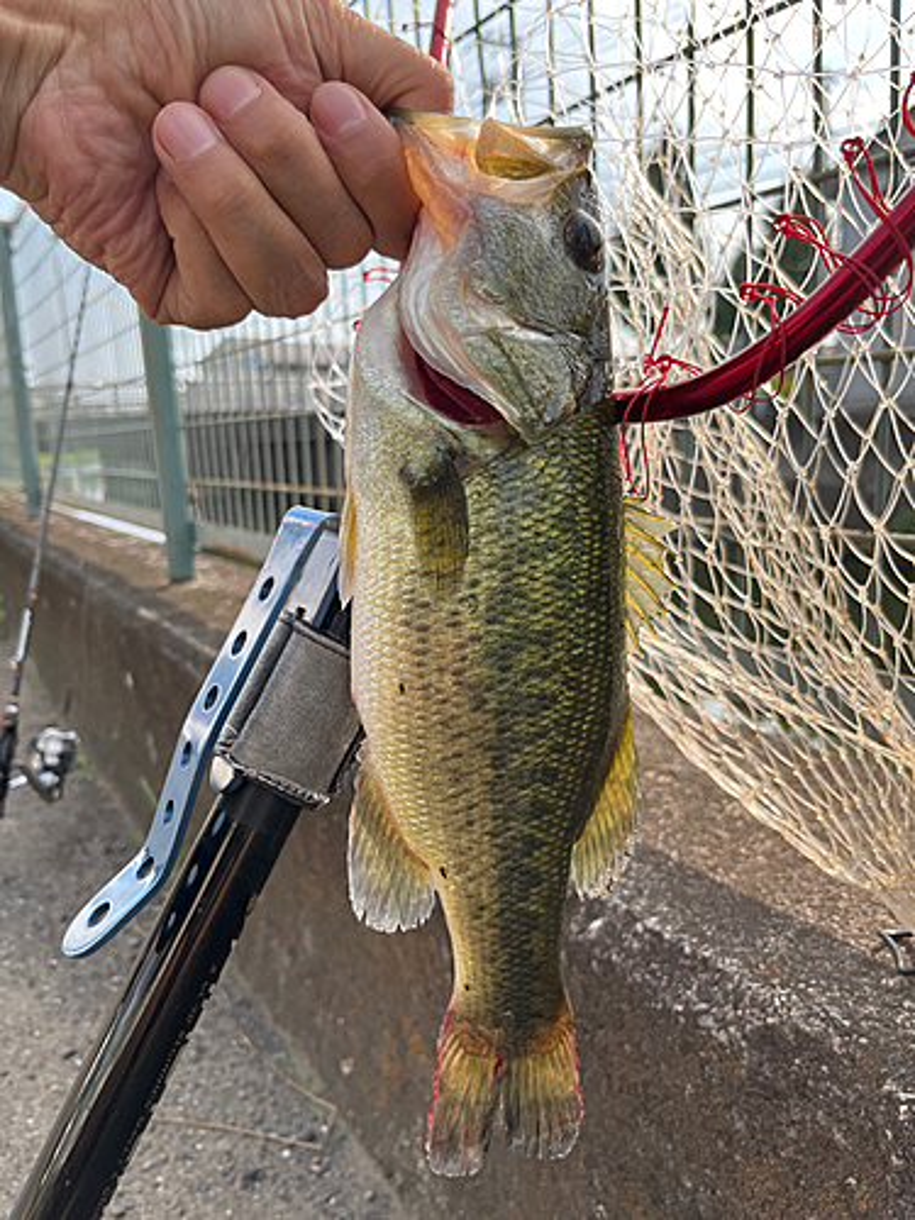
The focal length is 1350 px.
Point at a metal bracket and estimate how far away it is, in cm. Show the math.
Location: (201, 733)
Edges: (89, 952), (313, 513)
Size in pixels = √((313 − 89)² + (952 − 513)²) = 493 px
Actual size ≈ 14.0 cm
Depth = focal length × actual size ÷ size in pixels = 1350 × 14.0 ÷ 493 = 38.3 cm
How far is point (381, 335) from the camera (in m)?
0.337
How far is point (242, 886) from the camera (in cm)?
39.4
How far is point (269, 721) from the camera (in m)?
0.370
